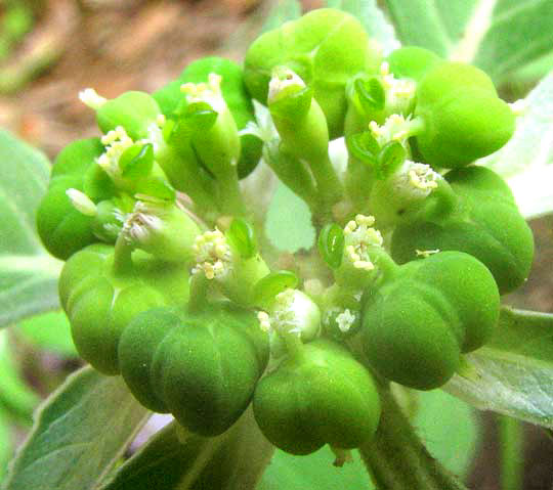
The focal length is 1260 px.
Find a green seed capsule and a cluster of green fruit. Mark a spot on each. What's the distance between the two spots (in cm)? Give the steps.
Green seed capsule: at (195, 364), depth ≈ 4.2 cm
Cluster of green fruit: at (225, 283), depth ≈ 4.4 cm
Difference across the image ≈ 0.3 cm
Depth difference = 4.4 - 4.2 = 0.2 cm
Total distance = sqrt(difference across the image^2 + depth difference^2) = sqrt(0.3^2 + 0.2^2) = 0.4 cm
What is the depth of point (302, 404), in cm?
4.2
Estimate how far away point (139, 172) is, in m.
0.05
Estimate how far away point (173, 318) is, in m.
0.04
